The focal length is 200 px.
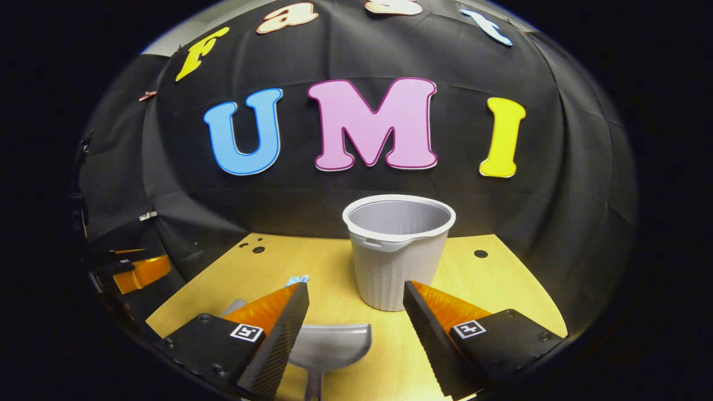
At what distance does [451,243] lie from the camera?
618 millimetres

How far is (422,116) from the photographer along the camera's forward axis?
0.471 m

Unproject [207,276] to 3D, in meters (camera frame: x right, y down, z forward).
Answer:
(-0.506, 0.295, 0.455)

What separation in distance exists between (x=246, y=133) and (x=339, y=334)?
0.700 meters

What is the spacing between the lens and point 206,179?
0.621m

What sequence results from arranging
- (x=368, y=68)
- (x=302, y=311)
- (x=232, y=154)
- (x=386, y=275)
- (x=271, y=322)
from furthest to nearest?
(x=232, y=154) > (x=368, y=68) > (x=386, y=275) > (x=302, y=311) > (x=271, y=322)

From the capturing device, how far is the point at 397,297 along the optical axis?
0.333 m

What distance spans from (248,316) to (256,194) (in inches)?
25.09

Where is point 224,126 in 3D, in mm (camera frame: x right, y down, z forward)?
(-465, -300, 507)

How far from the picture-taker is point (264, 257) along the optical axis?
620 mm

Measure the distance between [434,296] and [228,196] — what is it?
0.789 m

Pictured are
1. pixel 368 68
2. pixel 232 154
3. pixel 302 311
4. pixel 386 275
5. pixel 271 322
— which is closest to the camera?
pixel 271 322

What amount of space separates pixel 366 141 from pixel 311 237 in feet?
1.540

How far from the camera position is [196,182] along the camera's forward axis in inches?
24.77

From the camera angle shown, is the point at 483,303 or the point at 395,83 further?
the point at 395,83

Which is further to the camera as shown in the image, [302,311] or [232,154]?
[232,154]

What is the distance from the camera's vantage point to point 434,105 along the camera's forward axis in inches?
17.79

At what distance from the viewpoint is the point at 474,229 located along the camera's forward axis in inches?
24.25

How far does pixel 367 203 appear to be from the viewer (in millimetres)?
425

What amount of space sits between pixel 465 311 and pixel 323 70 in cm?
63.9

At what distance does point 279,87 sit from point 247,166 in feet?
1.056

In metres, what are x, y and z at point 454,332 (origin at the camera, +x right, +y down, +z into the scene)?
(0.049, 0.073, 0.063)

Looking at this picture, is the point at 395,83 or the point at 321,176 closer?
the point at 395,83
